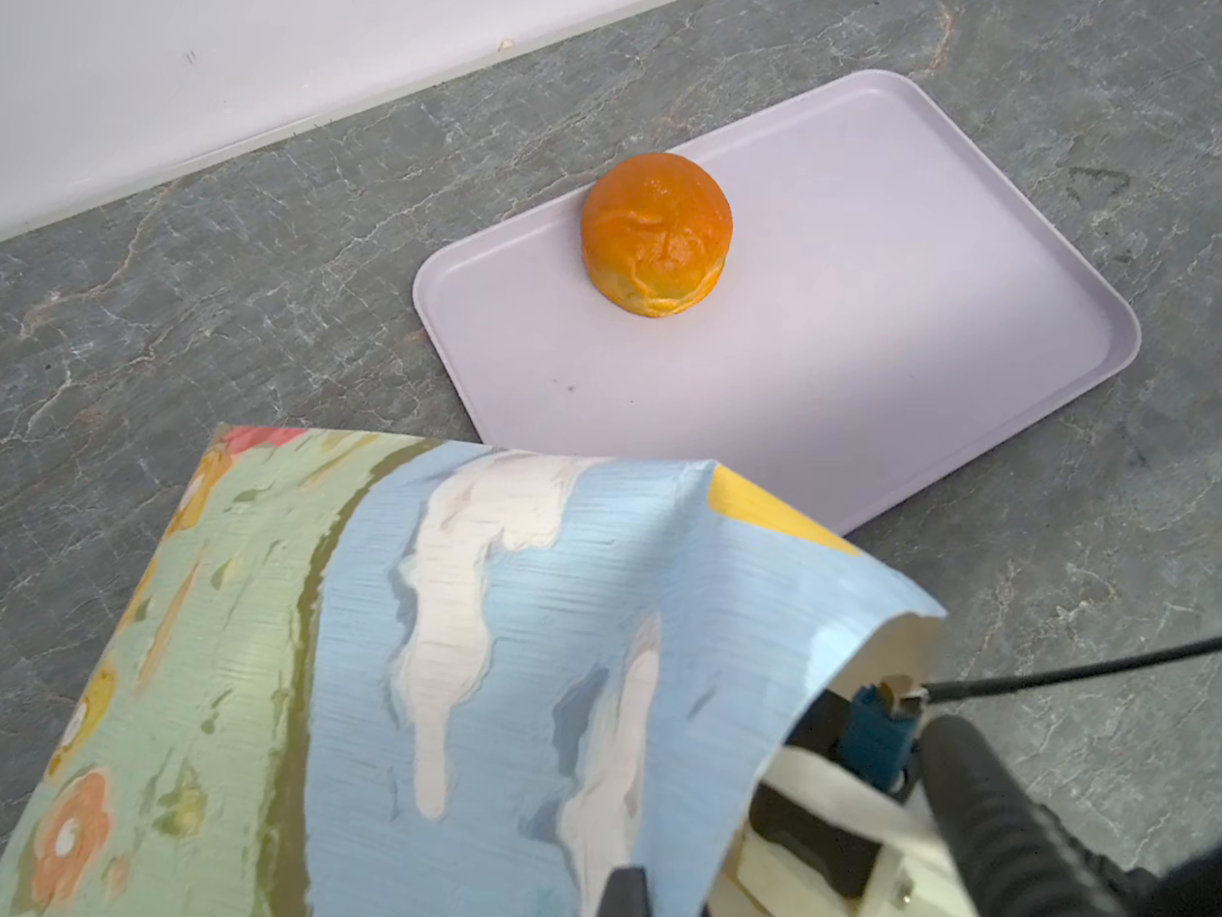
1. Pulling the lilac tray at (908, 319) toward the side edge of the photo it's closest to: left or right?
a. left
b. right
b. right
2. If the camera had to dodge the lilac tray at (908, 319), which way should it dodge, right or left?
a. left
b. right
a. left
